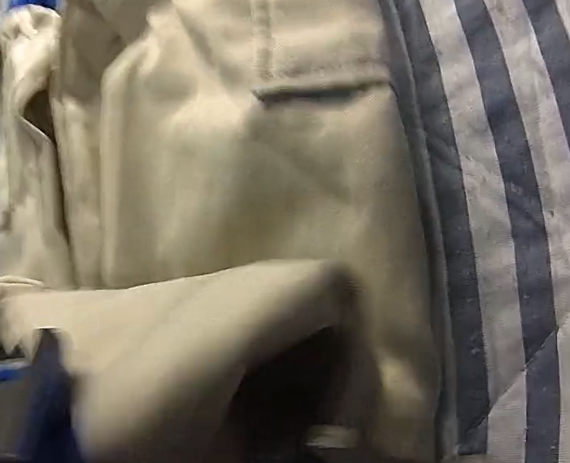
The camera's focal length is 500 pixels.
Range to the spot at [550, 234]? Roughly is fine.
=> 11 cm or so.
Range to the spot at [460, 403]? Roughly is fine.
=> 12 cm or so.
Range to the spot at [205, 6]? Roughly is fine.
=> 19 cm or so.
